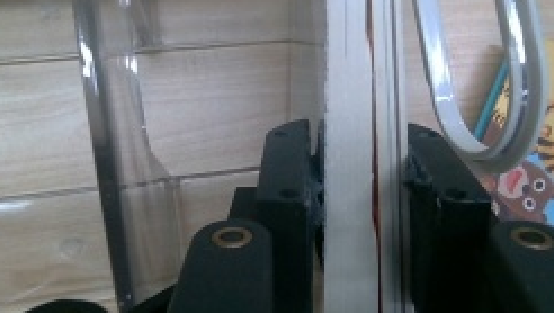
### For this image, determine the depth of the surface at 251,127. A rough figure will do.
8 in.

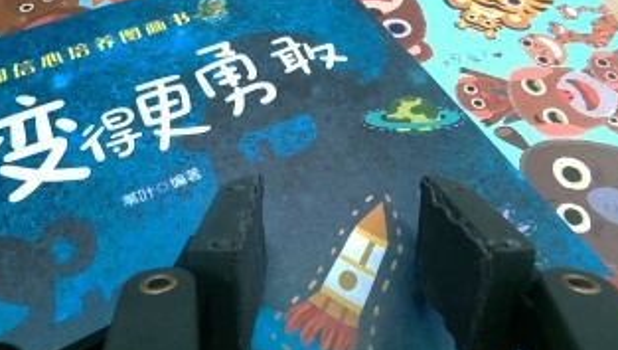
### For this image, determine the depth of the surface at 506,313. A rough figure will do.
3 in.

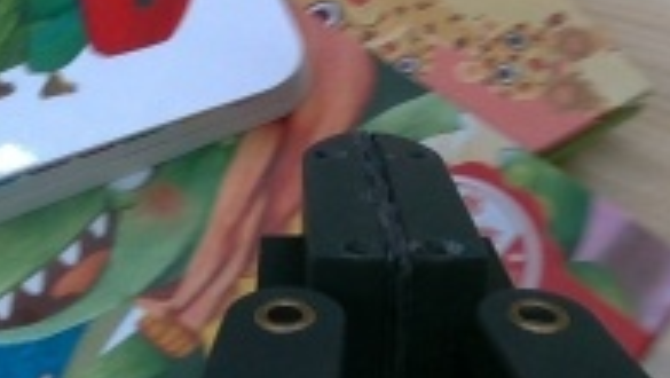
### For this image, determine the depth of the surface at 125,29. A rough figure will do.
6 in.

